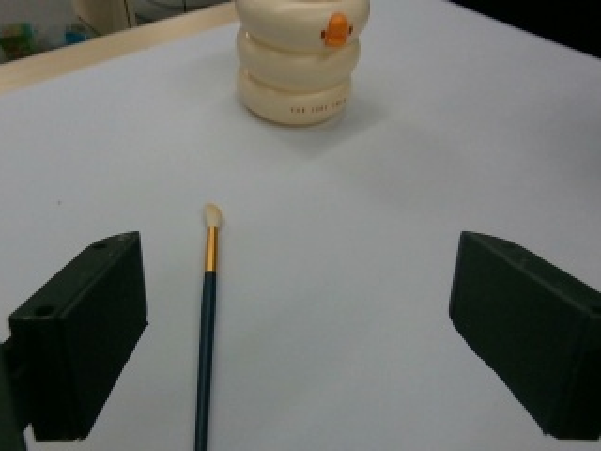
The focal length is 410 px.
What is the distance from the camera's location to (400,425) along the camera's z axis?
205 mm

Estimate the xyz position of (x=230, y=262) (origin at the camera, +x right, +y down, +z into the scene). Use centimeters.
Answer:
(-4.5, 2.3, 25.6)

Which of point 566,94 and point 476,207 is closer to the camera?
point 476,207

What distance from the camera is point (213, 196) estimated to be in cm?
29.1

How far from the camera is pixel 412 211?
30.3cm

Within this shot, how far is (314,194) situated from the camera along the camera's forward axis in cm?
30.3

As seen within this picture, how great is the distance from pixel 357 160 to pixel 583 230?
0.17m

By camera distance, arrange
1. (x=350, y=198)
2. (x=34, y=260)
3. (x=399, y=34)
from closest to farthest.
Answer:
(x=34, y=260) < (x=350, y=198) < (x=399, y=34)

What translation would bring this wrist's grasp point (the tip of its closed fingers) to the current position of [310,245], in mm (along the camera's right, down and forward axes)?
(6, 5, 158)

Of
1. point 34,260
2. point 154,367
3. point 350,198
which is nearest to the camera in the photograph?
point 154,367

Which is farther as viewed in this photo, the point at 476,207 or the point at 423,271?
the point at 476,207

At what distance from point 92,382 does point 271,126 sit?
0.999ft

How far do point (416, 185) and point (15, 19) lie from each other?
7.543ft

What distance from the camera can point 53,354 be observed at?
0.06 metres

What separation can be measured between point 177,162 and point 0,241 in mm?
131

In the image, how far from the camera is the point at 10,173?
0.934 feet

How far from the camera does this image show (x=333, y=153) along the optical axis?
1.103ft

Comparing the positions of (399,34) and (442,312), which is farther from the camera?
(399,34)

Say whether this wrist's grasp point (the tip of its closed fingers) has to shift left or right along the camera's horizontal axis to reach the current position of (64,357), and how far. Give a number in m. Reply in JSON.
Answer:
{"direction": "left", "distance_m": 0.038}

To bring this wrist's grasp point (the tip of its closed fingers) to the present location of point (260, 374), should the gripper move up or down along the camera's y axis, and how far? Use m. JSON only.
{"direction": "down", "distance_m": 0.071}

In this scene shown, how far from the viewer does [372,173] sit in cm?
32.5

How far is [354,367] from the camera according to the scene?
8.70 inches

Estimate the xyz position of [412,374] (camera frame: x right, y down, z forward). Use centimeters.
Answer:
(5.9, 8.0, 22.2)

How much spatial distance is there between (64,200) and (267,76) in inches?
6.99

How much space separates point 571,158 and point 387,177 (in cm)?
16.7

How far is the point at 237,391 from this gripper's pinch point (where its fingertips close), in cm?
12.3

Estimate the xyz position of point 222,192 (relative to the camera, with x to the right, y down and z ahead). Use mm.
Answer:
(-57, -24, 295)
